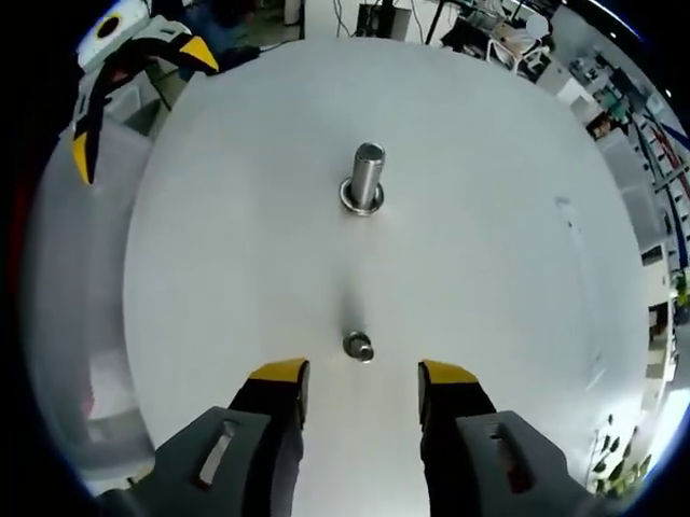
**Question:** Could you work out the distance between the small bolt at 358,345 and the large bolt at 366,178?
**Answer:** 0.117 m

**Question:** Could you work out the distance between the spot at 349,389 and the spot at 522,196?
**Answer:** 0.291 m

**Question:** Could you work out the distance between the spot at 384,278 and the spot at 522,307?
**Answer:** 0.153 m

